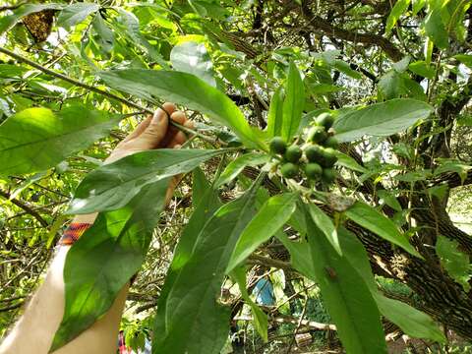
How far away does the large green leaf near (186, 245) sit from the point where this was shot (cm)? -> 61.8
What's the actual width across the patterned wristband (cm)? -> 1.7
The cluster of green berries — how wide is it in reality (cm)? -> 5.8
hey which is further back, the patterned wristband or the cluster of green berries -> patterned wristband
